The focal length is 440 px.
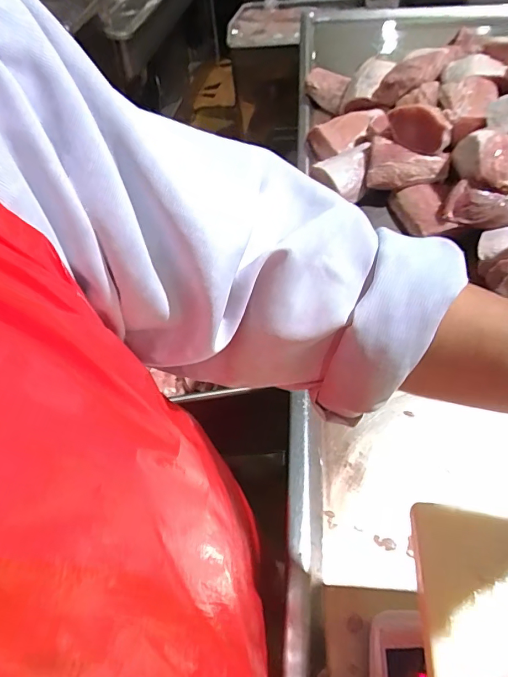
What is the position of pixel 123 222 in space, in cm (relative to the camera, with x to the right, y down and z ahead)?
(-6.1, -5.4, 20.6)

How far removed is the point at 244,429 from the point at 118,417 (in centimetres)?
83.7

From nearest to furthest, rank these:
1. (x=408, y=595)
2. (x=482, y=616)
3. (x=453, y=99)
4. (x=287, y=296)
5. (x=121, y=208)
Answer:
(x=121, y=208)
(x=287, y=296)
(x=482, y=616)
(x=408, y=595)
(x=453, y=99)

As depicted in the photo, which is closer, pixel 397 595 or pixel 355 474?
pixel 397 595

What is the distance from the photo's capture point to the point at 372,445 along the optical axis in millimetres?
600

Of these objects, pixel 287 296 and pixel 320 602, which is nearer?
pixel 287 296

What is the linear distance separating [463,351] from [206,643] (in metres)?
0.218

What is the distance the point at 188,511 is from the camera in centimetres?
24.6

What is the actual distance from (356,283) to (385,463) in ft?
1.290

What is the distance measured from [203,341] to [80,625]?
14.8 cm

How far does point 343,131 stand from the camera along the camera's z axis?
1074 mm

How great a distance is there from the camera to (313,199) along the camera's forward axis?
293 mm

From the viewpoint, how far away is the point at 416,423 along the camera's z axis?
620 millimetres

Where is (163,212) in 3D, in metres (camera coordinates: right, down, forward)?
(-0.044, -0.062, 0.218)

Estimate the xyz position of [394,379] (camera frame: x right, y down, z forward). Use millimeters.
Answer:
(83, 24, 263)

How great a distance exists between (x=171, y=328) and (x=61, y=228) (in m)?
0.092

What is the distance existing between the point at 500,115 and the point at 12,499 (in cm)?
97.1

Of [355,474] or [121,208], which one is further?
[355,474]

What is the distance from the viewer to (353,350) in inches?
10.30

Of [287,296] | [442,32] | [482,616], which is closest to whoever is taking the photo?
[287,296]

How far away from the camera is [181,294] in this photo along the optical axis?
0.249 metres

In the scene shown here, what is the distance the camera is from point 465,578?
333mm

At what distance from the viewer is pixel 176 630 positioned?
22.1cm
